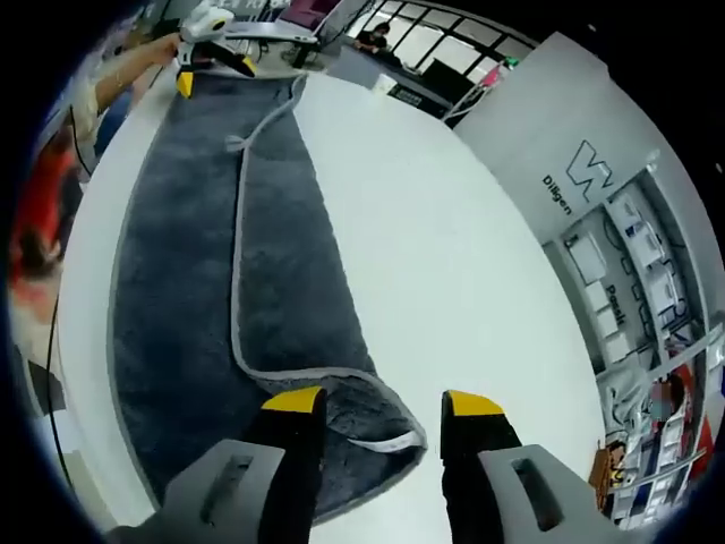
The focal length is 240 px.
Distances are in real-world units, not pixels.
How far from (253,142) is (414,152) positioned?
380mm

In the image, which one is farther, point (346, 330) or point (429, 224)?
point (429, 224)

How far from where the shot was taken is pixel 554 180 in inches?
70.57

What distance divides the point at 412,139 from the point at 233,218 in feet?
1.764

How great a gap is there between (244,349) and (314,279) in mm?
89

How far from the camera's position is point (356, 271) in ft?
0.821

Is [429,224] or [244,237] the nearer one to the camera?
[244,237]

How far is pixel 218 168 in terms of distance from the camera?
0.693 ft

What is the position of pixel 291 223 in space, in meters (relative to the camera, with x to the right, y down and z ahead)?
(-0.085, -0.060, 0.229)

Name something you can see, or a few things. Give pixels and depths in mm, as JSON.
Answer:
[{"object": "small white tag", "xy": [399, 440], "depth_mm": 143}]

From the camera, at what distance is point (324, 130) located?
0.365 m

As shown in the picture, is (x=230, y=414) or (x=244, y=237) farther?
(x=244, y=237)

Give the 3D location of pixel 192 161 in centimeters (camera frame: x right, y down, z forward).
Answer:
(-21.7, -14.3, 19.5)

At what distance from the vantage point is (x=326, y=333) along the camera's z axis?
0.628ft

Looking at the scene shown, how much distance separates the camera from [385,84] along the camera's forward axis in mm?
636

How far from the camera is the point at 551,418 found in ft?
1.056

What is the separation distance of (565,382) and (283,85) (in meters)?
0.977

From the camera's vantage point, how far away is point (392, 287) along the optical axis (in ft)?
0.873
